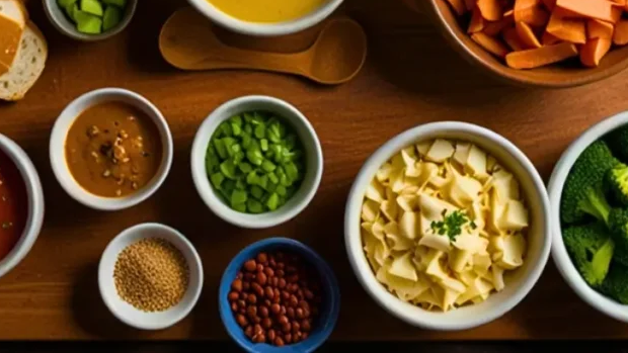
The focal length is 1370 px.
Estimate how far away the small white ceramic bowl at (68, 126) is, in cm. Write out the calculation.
Edge pixels: (47, 149), (173, 149)
Actual size parallel to the image plane ≈ 9.3 cm
Size in pixels = 173 − 47 = 126 px
Distance from the camera = focal length × actual size / size in pixels = 1370 × 9.3 / 126 = 101.1 cm
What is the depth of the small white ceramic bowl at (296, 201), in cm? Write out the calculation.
Edge pixels: (190, 161), (323, 161)
Actual size parallel to the image plane ≈ 9.9 cm
Size in pixels = 323 − 190 = 133 px
Distance from the camera = focal length × actual size / size in pixels = 1370 × 9.9 / 133 = 102.0 cm
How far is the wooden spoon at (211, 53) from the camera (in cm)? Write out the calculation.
Edge pixels: (158, 41), (367, 53)
Actual size parallel to the image plane ≈ 15.9 cm
Size in pixels = √((367 − 158)² + (53 − 41)²) = 209 px
Distance from the camera = focal length × actual size / size in pixels = 1370 × 15.9 / 209 = 104.2 cm
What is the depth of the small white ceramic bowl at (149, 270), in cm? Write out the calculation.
Edge pixels: (149, 222), (149, 331)
Actual size parallel to the image plane ≈ 8.1 cm
Size in pixels = 331 − 222 = 109 px
Distance from the camera = focal length × actual size / size in pixels = 1370 × 8.1 / 109 = 101.8 cm
